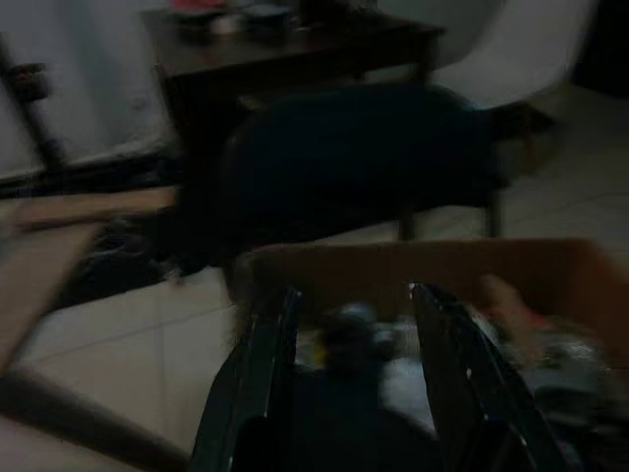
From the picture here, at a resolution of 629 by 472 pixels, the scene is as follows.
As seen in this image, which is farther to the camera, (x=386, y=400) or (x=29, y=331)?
(x=386, y=400)

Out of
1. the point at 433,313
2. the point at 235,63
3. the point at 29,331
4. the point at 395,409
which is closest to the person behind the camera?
the point at 433,313

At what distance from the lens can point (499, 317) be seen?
21.43 inches

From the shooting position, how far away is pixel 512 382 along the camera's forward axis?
0.243 feet

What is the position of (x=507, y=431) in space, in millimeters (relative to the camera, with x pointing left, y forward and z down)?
(-31, 66, 32)

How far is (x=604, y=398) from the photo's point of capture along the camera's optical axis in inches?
18.02

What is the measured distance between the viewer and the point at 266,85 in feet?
2.91

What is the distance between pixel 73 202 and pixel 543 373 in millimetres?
533

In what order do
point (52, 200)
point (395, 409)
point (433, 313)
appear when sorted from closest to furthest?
point (433, 313), point (52, 200), point (395, 409)

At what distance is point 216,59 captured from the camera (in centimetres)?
88.6

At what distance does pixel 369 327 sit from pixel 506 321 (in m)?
0.18

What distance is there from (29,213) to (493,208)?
1.987 feet

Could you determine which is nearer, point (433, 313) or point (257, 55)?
point (433, 313)

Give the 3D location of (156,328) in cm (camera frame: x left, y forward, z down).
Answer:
(45.1, 112.5, 25.4)

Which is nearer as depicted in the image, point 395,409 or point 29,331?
point 29,331

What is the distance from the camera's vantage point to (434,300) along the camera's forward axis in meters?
0.10

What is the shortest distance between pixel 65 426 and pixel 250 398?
47.9 centimetres

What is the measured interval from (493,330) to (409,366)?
135 mm

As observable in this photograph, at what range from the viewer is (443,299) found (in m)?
0.10

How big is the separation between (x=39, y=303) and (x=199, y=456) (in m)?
0.29

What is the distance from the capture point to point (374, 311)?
59.8cm

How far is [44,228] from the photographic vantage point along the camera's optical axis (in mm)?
360

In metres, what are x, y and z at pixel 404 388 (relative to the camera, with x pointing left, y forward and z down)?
(-0.101, 0.470, 0.176)
